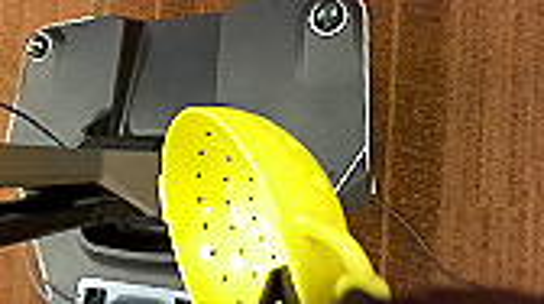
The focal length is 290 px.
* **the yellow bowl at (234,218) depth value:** 8 inches
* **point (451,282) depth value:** 24 inches
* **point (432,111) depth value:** 26 inches
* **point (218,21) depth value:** 20 inches
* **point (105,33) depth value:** 21 inches
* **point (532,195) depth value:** 24 inches
